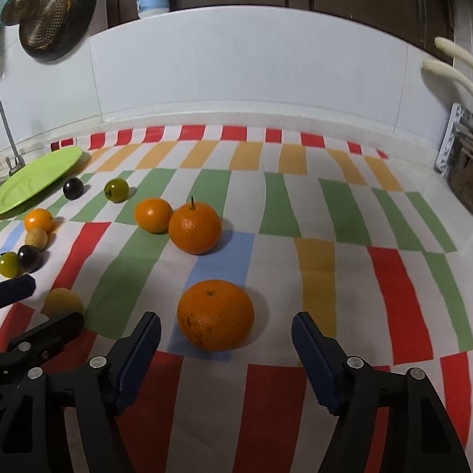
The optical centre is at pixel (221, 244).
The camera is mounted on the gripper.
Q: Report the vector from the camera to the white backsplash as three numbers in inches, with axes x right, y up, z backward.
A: (1.0, 11.7, -12.2)
